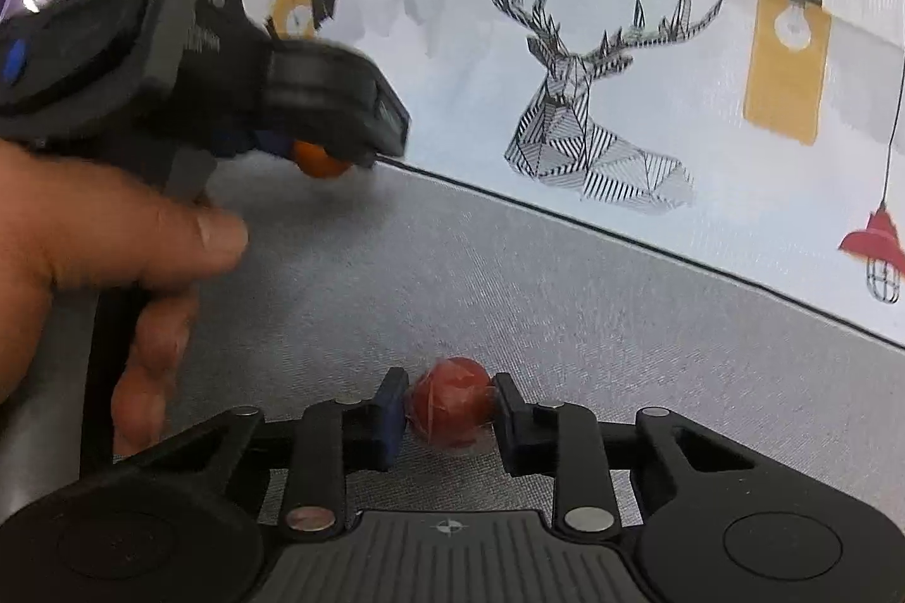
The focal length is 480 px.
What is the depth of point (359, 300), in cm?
22.1
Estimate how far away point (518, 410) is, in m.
0.11
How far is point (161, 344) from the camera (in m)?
0.10
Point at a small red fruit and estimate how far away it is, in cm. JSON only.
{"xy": [450, 407], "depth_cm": 12.9}
